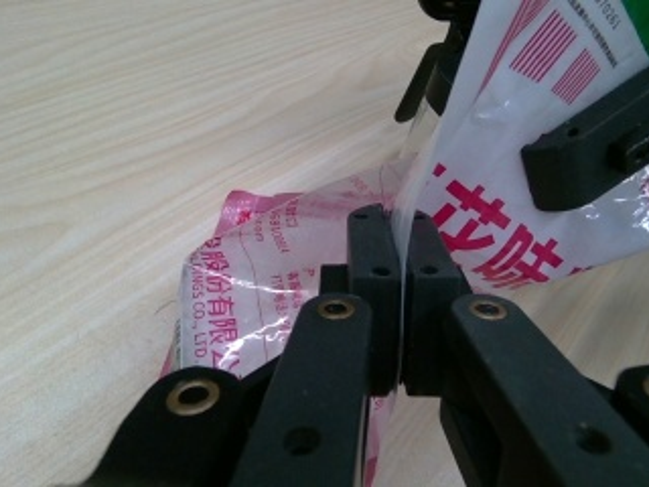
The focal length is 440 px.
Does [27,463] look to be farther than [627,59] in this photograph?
Yes

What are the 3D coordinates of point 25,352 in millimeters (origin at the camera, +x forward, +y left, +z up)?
(166, 107, -39)

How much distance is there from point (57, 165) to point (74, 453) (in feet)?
0.443

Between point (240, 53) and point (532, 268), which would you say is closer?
point (532, 268)

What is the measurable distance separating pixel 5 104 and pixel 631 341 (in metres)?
0.349

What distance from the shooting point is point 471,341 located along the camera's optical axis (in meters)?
0.065

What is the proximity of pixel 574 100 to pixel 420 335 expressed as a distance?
96mm

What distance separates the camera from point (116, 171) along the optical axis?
22.4cm

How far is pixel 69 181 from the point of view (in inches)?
8.45

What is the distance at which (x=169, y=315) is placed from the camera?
0.184 m

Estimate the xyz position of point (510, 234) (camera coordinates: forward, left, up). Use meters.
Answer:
(0.146, -0.063, 0.003)

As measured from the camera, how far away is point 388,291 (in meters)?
0.082

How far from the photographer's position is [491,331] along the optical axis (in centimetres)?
6.7

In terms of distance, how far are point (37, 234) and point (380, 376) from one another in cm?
17.5

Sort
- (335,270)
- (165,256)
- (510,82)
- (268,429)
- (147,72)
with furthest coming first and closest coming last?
1. (147,72)
2. (165,256)
3. (510,82)
4. (335,270)
5. (268,429)

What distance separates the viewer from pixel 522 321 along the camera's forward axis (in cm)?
6.9

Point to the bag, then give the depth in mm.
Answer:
(262, 264), 127 mm

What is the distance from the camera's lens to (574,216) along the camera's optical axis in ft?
0.481
